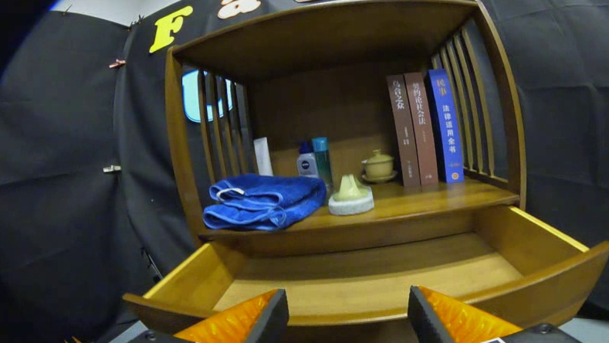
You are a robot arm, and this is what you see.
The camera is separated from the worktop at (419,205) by 354 mm.
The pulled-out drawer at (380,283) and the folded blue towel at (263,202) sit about 235 mm from each other.
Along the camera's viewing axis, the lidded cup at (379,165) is 557 mm out.
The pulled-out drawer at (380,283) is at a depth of 336 mm.
